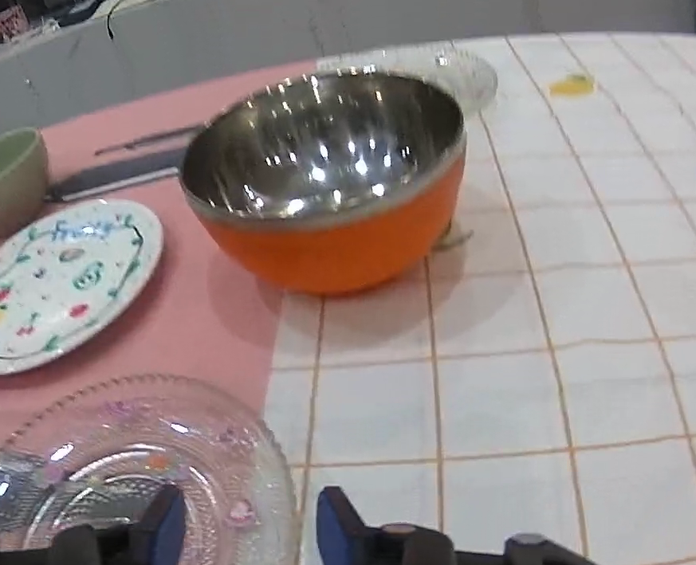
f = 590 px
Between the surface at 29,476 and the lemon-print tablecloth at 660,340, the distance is 283 millimetres.
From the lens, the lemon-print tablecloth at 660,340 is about 230 millimetres away.
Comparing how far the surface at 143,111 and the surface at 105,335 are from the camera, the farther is the surface at 143,111.
